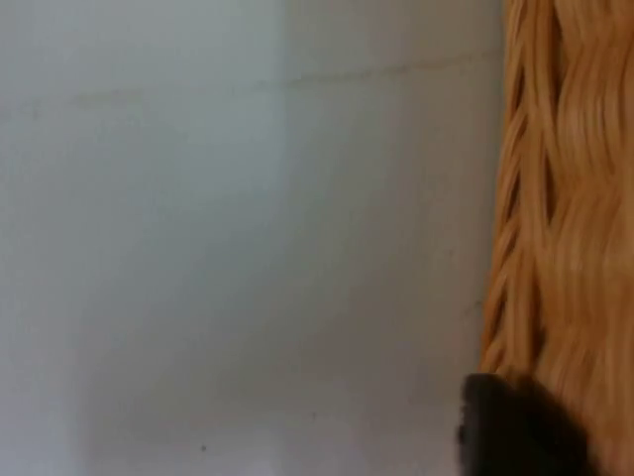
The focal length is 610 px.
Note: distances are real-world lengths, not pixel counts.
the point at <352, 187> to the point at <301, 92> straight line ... 2.4 cm.
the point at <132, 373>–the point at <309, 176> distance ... 5.5 cm.
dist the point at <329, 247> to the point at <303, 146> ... 2.3 cm.
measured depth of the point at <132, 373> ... 12.2 cm.
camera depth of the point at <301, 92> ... 13.3 cm.
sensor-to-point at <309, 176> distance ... 13.4 cm.
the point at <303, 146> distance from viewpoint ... 13.4 cm.
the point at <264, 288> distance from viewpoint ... 13.1 cm.
